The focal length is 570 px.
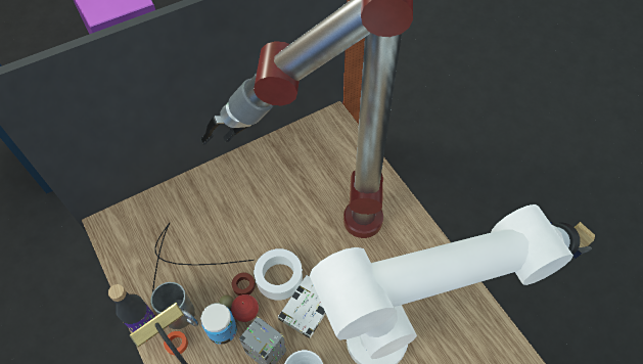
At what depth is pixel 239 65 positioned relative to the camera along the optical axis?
1386mm

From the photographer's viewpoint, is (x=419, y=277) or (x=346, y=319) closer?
(x=346, y=319)

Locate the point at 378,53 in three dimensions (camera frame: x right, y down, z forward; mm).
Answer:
(95, -212, 940)

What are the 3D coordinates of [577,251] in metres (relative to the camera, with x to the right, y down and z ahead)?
(0.563, 0.152, 1.224)

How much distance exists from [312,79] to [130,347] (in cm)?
137.5

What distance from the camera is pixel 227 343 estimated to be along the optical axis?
4.385 ft

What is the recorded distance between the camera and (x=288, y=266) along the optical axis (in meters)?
1.435

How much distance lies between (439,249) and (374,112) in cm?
28.2

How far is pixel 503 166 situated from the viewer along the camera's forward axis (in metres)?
2.706

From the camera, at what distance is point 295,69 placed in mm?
996

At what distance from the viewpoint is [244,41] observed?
1334 mm

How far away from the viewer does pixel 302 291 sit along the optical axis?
4.520 feet

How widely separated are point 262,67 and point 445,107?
79.77 inches

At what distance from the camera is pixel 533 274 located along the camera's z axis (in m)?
1.056

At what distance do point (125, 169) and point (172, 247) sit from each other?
0.230 metres

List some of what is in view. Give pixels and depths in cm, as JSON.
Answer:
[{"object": "box", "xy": [304, 309], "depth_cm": 135.5}]
